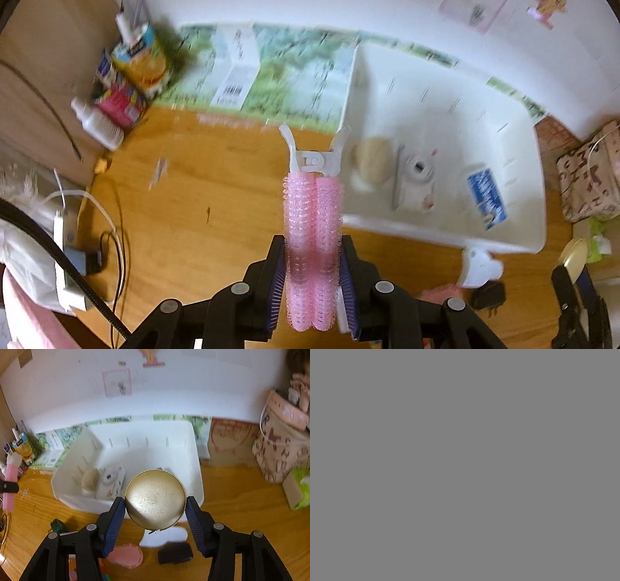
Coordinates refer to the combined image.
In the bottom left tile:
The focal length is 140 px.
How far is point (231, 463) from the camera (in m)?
0.348
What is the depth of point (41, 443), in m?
0.457
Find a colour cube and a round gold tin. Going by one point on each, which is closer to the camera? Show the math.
Colour cube: at (106, 577), depth ≈ 17.3 cm
Round gold tin: at (155, 499), depth ≈ 11.3 cm
Depths: 11.3 < 17.3
Closer: round gold tin
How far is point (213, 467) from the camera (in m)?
0.348
